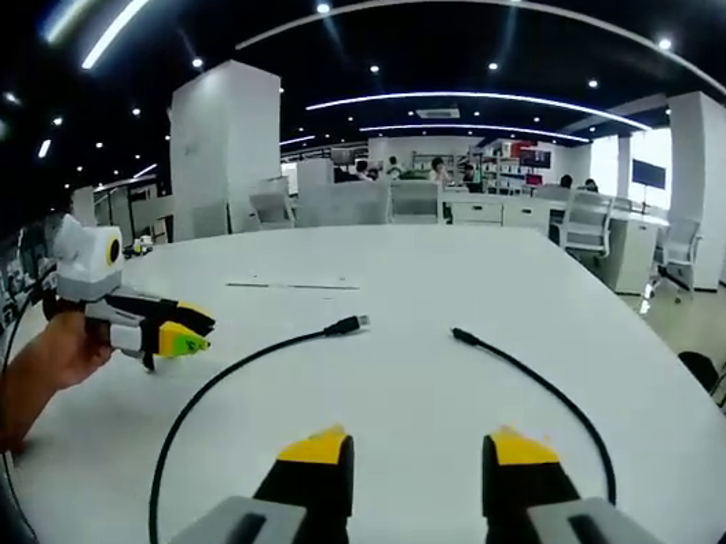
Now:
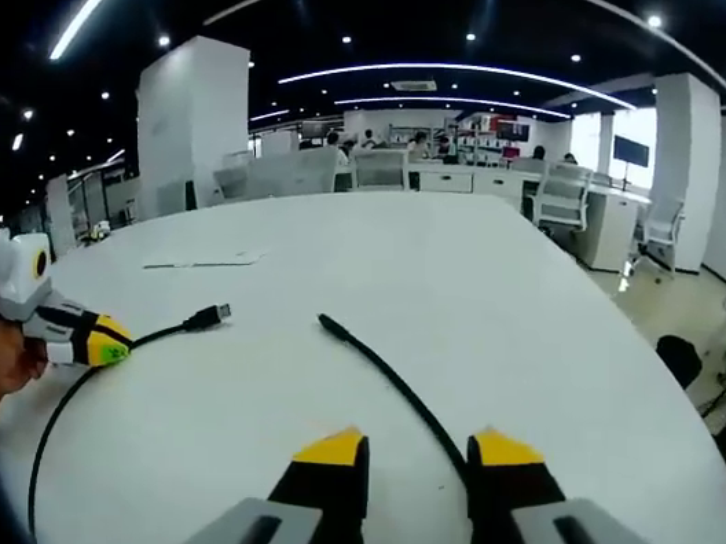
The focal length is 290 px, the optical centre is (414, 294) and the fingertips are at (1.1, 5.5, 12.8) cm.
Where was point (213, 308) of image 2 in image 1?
[353, 318]
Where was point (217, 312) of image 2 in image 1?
[358, 321]
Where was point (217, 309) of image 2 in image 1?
[358, 319]
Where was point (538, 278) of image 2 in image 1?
[569, 300]
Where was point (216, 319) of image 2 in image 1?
[356, 326]
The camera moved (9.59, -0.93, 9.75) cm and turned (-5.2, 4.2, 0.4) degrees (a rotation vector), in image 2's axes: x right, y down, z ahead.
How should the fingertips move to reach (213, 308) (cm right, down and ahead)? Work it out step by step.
Same point in image 1: (353, 318)
Lens distortion: too large to triangulate
Depth ~ 21.9 cm
Right of the camera ~ -18.3 cm
Down from the camera ~ 1.2 cm
From the fingertips = (right, down, depth) - fingertips = (-18.3, 1.2, 21.9) - (1.1, 5.5, 12.8) = (-19.4, -4.3, 9.1) cm
Between the fingers? no
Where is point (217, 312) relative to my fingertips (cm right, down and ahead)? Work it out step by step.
Same point in image 1: (358, 321)
Lens distortion: too large to triangulate
Depth ~ 21.9 cm
Right of the camera ~ -17.8 cm
Down from the camera ~ 1.6 cm
From the fingertips = (right, down, depth) - fingertips = (-17.8, 1.6, 21.9) - (1.1, 5.5, 12.8) = (-18.9, -3.9, 9.1) cm
Between the fingers? no
